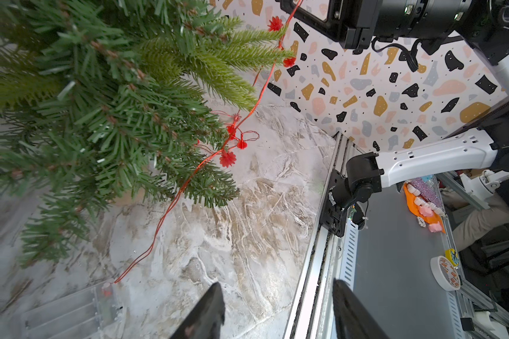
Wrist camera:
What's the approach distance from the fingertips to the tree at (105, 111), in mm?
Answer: 93 millimetres.
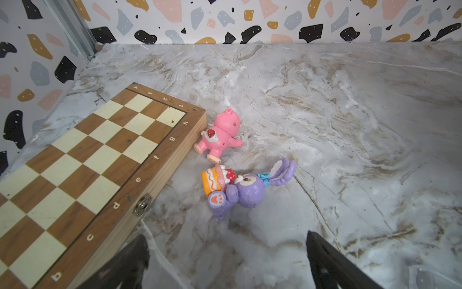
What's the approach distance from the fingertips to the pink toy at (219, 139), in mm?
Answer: 107 millimetres.
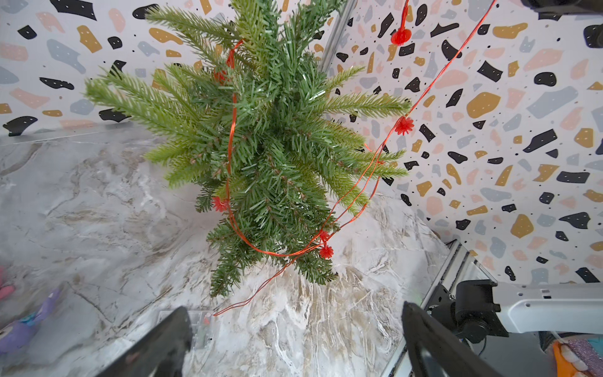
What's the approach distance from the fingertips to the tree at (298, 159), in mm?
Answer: 156 millimetres.
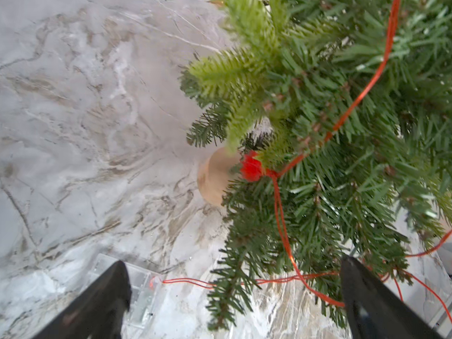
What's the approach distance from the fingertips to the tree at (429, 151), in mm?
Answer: 57 millimetres.
